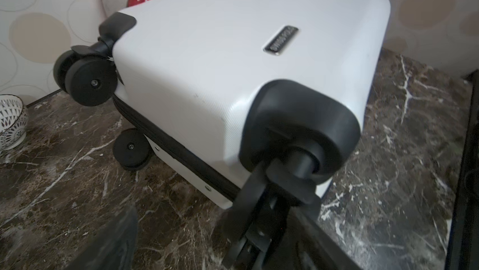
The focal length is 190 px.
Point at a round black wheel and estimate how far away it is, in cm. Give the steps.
Pixel: (91, 77)
Edge pixels: (91, 56), (91, 105)
Size in pixels = 105 - 56 = 49 px
Real size: about 5.7 cm
Distance = focal length * real size / size in pixels = 190 * 5.7 / 49 = 22.1 cm
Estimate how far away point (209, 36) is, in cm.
19.0
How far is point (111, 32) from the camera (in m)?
0.221
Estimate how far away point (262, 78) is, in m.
0.152
